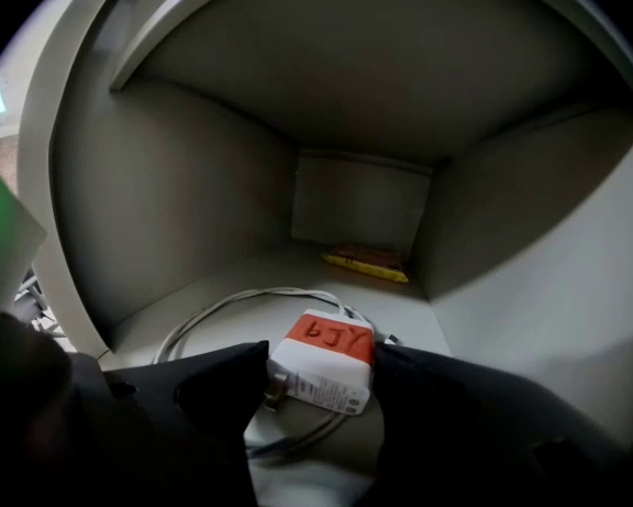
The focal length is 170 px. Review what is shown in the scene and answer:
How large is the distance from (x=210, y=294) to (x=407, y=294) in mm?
250

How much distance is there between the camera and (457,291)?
0.136 m

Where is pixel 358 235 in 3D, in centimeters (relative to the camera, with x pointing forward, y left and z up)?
(36.4, -9.5, 4.0)

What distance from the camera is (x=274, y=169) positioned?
0.278 metres

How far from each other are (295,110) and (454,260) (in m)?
0.259

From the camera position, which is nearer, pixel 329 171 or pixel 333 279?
pixel 333 279

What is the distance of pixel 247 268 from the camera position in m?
0.231

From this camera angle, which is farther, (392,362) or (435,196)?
(435,196)

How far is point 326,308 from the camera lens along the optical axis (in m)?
0.168

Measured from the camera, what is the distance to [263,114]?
18.0 cm

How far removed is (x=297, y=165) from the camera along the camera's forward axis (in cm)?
35.3

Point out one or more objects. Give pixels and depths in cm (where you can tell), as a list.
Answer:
- white charger (325, 357): 7.6 cm
- flat yellow strip (365, 266): 24.9 cm
- pale cable (209, 310)

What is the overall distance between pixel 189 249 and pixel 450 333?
291 millimetres

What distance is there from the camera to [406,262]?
338 millimetres

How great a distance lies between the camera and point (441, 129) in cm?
13.1

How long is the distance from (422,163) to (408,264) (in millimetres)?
210

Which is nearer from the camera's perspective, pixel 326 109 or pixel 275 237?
pixel 326 109

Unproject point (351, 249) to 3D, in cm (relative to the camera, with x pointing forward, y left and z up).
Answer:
(32.5, -6.9, 0.9)
